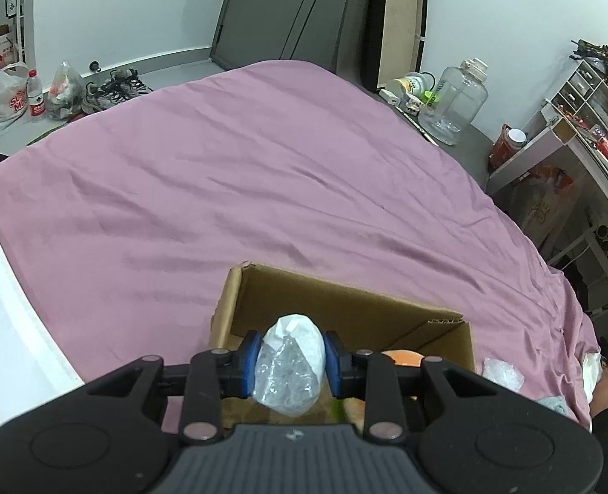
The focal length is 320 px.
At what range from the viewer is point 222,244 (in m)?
0.273

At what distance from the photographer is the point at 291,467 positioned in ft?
0.156

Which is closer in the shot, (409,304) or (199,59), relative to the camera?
(409,304)

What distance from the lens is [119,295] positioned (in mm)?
215

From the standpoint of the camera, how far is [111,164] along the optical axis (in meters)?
0.280

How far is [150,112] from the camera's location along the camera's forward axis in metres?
0.346

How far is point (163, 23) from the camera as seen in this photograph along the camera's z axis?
1.014m

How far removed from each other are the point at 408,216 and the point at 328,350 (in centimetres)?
30.0

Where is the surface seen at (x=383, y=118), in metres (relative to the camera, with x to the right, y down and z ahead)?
(0.141, -0.228, 0.516)

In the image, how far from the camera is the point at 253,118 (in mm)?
397

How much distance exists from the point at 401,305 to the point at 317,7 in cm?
122.0

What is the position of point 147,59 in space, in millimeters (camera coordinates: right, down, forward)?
(-674, -833, 1089)

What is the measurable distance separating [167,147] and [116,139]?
0.065m

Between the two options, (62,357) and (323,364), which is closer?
(323,364)

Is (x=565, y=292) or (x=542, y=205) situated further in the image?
(x=542, y=205)

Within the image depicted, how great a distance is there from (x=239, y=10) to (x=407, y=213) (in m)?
1.360

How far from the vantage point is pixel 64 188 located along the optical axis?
0.804 feet

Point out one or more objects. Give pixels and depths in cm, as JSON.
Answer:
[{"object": "open cardboard box", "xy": [352, 302], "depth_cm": 17.4}]
